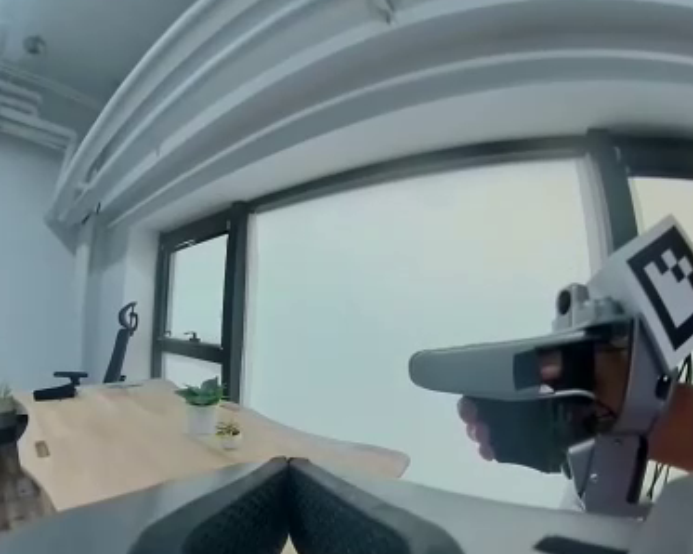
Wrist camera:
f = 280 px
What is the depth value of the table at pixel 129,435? About 55.6 centimetres.
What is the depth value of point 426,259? About 115.8 centimetres.
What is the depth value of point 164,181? About 158.5 centimetres.
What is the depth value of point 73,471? About 32.6 centimetres.
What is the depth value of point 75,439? About 45.0 centimetres.
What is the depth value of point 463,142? About 108.8 centimetres.
